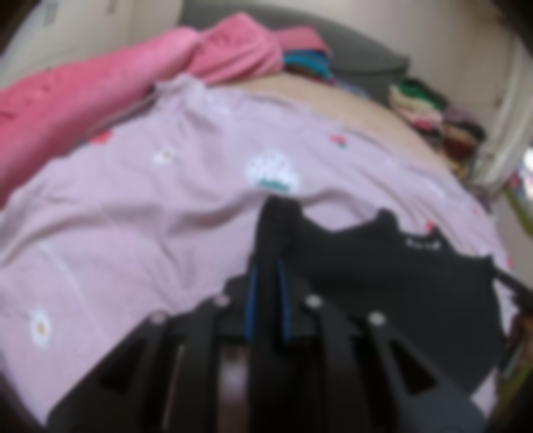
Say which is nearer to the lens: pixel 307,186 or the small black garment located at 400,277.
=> Weighing pixel 307,186 against the small black garment located at 400,277 for camera distance, the nearer is the small black garment located at 400,277.
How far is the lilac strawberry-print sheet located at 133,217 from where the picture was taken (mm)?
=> The z-distance from the camera to the lilac strawberry-print sheet located at 133,217 is 139 millimeters.
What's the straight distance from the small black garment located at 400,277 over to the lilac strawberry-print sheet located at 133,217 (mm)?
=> The real-world distance between the small black garment located at 400,277 and the lilac strawberry-print sheet located at 133,217 is approximately 230 millimeters.
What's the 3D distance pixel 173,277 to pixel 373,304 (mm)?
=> Straight-line distance, pixel 173,277 to pixel 373,304: 142 millimeters.
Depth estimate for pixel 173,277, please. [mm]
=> Seen from the camera, pixel 173,277 lies at a depth of 126 millimeters.
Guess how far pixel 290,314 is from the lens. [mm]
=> The camera sees pixel 290,314 at a depth of 71 millimeters.
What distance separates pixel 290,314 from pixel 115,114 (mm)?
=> Measured point to point, pixel 290,314 and pixel 115,114 are 388 millimeters apart.
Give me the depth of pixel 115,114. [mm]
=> Measured from the camera, pixel 115,114 is 253 millimeters away.
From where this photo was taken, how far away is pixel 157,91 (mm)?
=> The distance between the lens and pixel 157,91 is 319 millimeters.
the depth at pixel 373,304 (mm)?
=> The depth of pixel 373,304 is 122 millimeters.
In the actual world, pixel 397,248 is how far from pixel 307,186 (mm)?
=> The distance separating pixel 397,248 and pixel 307,186 is roughly 118 millimeters.
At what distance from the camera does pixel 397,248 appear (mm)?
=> The depth of pixel 397,248 is 180 millimeters.
